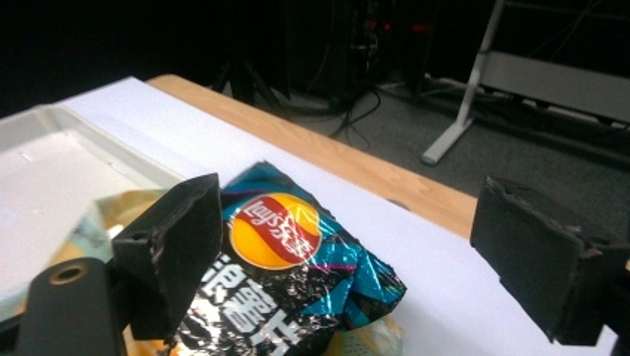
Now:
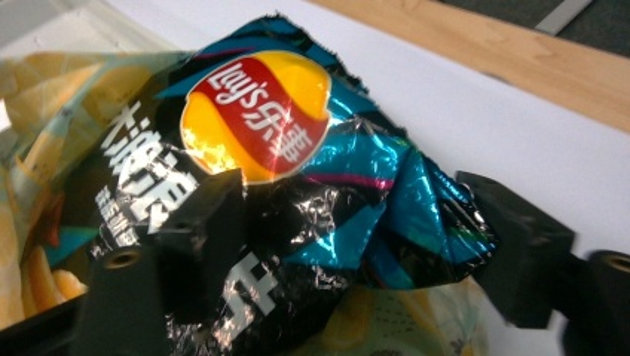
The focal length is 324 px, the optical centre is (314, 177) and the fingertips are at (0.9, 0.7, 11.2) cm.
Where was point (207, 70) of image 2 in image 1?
[238, 203]
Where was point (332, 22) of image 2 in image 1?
[291, 161]
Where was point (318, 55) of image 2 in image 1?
[300, 193]
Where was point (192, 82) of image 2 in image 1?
[231, 211]
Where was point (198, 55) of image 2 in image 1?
[226, 192]
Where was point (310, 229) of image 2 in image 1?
[317, 294]
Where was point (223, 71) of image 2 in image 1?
[251, 205]
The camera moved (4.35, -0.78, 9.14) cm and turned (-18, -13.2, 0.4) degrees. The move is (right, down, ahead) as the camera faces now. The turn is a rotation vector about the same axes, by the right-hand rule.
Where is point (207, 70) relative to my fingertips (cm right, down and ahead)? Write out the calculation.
Match in image 1: (238, 203)
Lens distortion: small
Corrected for the turn = (238, 203) rotated by (18, 13.2, -0.4) degrees = (314, 100)
Disparity in x = 314 - 207 = 107 px
Pixels from centre = 314 - 314 = 0 px
Depth = (focal length * move right - pixels from centre * move ahead) / disparity = (324 * 4.35 - 0 * 9.14) / 107 = (1409.4 - 0) / 107 = 1409.4 / 107 = 13.2 cm
Right of the camera = (x - centre x) * depth / focal length = (207 - 314) * 13.2 / 324 = -4.4 cm
Down from the camera = (y - centre y) * depth / focal length = (70 - 177) * 13.2 / 324 = -4.4 cm
Offset = (right, down, depth) - fingertips = (-4.4, -4.4, 13.2) - (0.9, 0.7, 11.2) = (-5.3, -5.1, 2.0) cm
Is that point where the fingertips would close? no
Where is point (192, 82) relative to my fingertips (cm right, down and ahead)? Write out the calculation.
Match in image 1: (231, 211)
Lens distortion: small
Corrected for the turn = (231, 211) rotated by (18, 13.2, -0.4) degrees = (307, 108)
Disparity in x = 307 - 192 = 115 px
Pixels from centre = 307 - 314 = -7 px
Depth = (focal length * move right - pixels from centre * move ahead) / disparity = (324 * 4.35 - (-7) * 9.14) / 115 = (1409.4 - (-63.98)) / 115 = 1473.38 / 115 = 12.8 cm
Right of the camera = (x - centre x) * depth / focal length = (192 - 314) * 12.8 / 324 = -4.8 cm
Down from the camera = (y - centre y) * depth / focal length = (82 - 177) * 12.8 / 324 = -3.8 cm
Offset = (right, down, depth) - fingertips = (-4.8, -3.8, 12.8) - (0.9, 0.7, 11.2) = (-5.7, -4.5, 1.6) cm
Is that point where the fingertips would close? no
